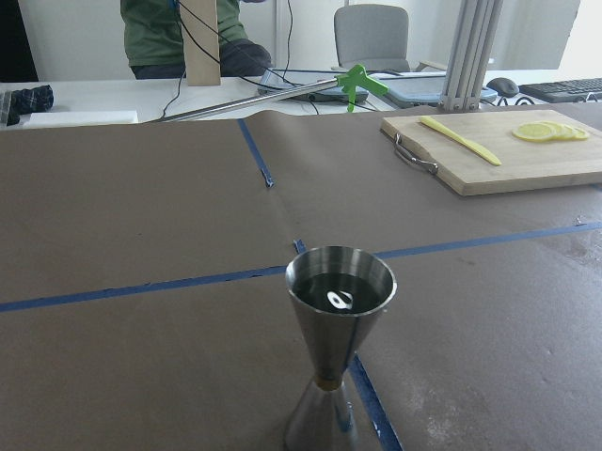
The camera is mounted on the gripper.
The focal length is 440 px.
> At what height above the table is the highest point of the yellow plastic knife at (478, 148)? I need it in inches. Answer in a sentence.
The top of the yellow plastic knife at (478, 148) is 1 in above the table.
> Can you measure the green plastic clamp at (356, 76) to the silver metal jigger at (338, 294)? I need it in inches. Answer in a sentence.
The straight-line distance between the green plastic clamp at (356, 76) and the silver metal jigger at (338, 294) is 36 in.
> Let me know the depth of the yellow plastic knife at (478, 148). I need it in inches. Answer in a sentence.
The range from the camera to the yellow plastic knife at (478, 148) is 23 in.
